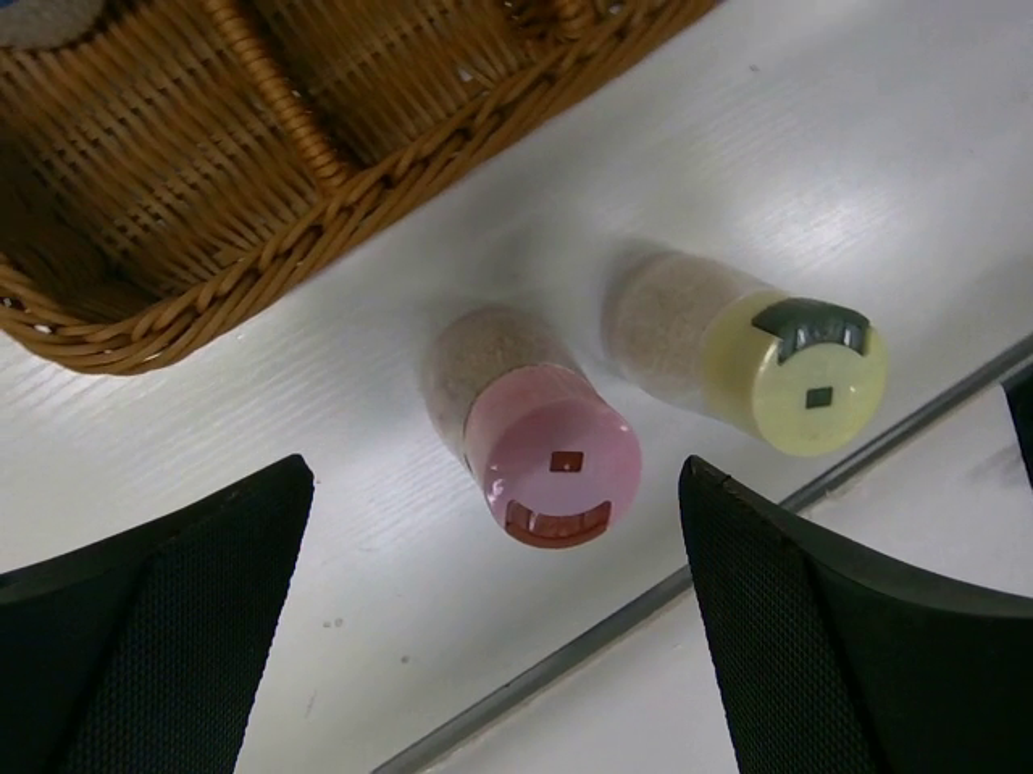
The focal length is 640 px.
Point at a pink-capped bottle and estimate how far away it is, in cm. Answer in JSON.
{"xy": [551, 455], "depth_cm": 17.5}
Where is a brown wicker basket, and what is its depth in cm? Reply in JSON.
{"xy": [202, 152], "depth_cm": 22.4}
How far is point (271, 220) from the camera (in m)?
0.234
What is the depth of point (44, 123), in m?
0.210
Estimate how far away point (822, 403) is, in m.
0.190
